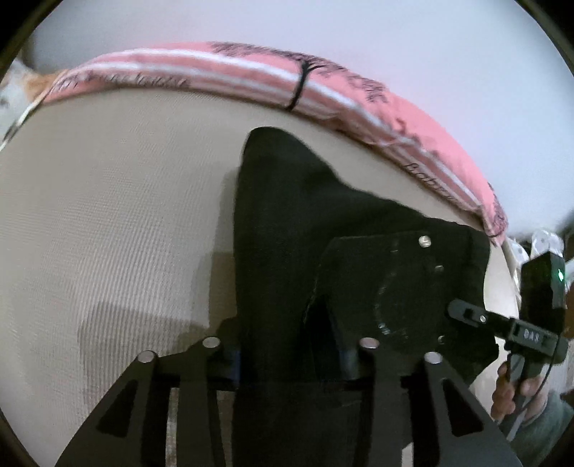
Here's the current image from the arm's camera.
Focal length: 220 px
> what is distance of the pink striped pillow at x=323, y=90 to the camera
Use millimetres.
195 millimetres or so.
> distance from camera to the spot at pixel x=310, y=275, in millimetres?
Estimated at 123 millimetres.
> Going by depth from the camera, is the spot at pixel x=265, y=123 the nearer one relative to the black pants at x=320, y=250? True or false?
false
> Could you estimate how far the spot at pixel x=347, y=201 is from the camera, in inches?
It's 5.8 inches away.
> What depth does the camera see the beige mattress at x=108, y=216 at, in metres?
Depth: 0.121 metres.
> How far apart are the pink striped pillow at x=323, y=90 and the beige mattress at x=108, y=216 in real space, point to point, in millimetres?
Somewhere around 234 millimetres.
